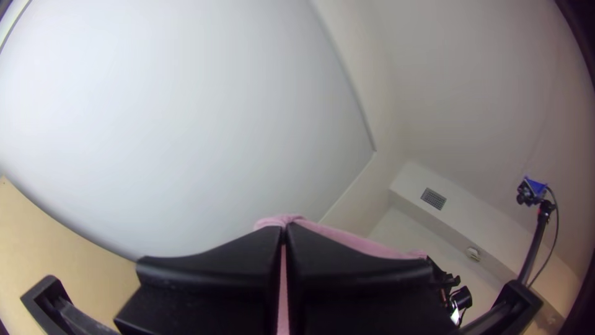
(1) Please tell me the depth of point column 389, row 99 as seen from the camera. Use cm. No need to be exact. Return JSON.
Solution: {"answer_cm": 120}
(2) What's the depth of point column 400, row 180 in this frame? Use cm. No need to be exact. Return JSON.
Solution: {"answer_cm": 179}
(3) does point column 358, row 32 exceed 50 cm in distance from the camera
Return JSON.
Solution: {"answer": true}
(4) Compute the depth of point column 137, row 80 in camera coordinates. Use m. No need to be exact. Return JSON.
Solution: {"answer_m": 0.50}
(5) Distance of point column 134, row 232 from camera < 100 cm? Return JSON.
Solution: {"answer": true}
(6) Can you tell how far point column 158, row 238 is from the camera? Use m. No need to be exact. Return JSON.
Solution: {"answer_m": 0.74}
